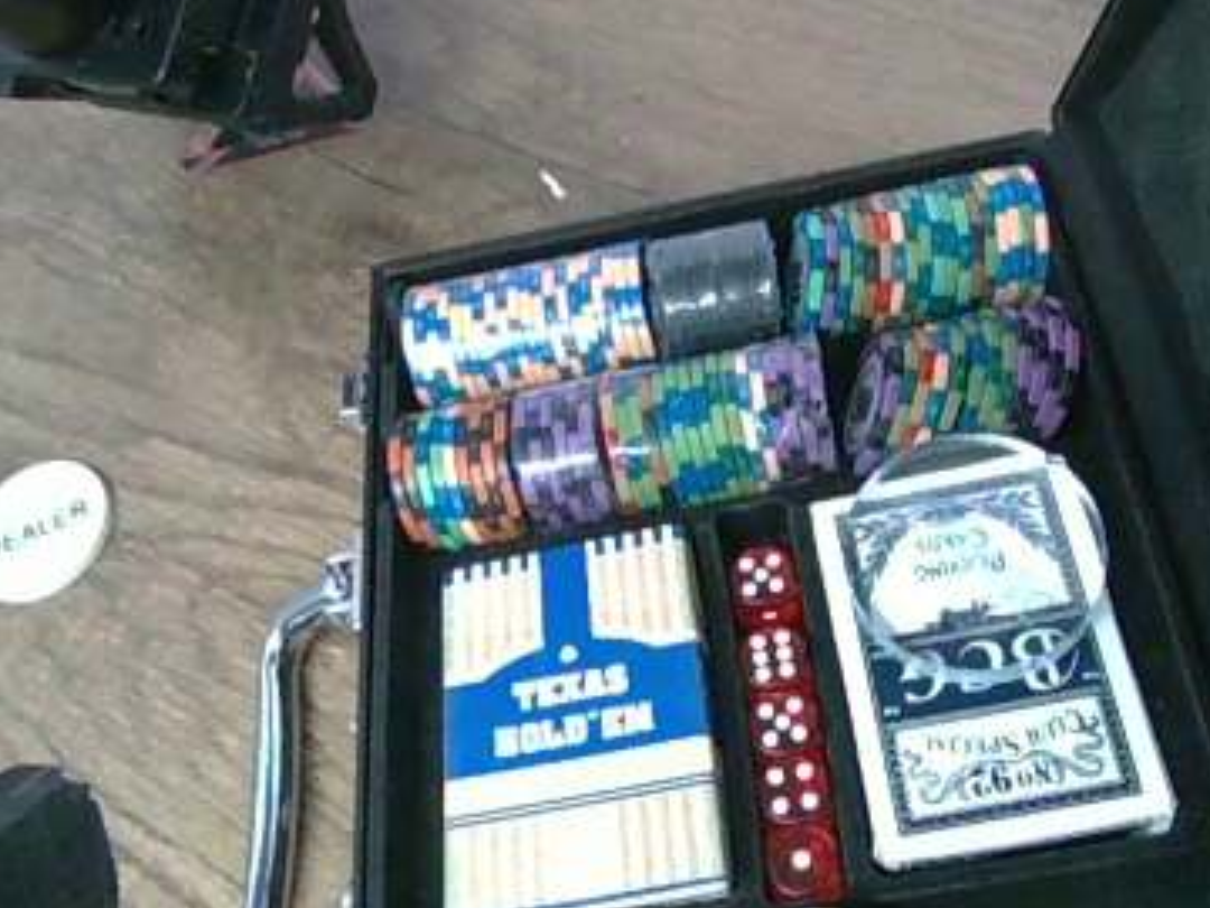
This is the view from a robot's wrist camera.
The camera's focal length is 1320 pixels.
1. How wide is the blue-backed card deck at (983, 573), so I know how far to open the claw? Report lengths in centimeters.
My estimate is 6.4 cm.
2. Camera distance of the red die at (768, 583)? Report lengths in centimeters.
It's 33.1 cm away.
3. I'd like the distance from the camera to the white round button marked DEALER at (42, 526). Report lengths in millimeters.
Its depth is about 408 mm.
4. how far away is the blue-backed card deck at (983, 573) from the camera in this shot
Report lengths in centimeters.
Looks like 31.1 cm.
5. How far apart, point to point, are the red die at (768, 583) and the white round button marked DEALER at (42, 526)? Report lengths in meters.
Just about 0.235 m.
